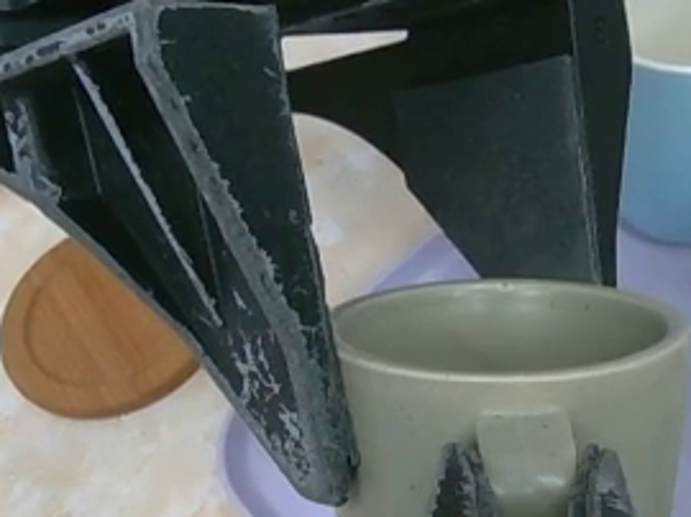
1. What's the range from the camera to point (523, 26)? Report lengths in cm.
20.4 centimeters
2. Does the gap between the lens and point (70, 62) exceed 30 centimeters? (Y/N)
N
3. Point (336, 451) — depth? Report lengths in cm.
16.1 centimeters
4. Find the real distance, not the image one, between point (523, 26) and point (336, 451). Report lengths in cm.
9.6 centimeters
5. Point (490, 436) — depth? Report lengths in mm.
140 millimeters
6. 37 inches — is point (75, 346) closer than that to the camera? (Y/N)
Y
